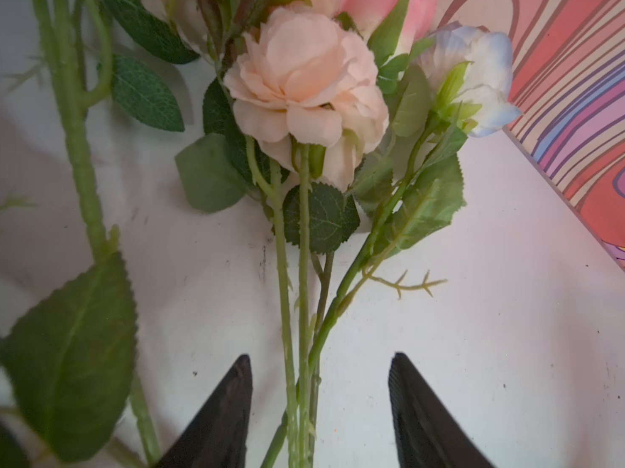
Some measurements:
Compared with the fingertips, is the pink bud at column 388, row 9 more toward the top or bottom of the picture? Top.
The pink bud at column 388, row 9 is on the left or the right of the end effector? Right.
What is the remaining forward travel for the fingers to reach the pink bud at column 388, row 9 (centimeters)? 12.2 cm.
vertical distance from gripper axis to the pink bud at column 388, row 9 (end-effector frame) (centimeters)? 11.0 cm up.
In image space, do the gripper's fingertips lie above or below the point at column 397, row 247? Below.
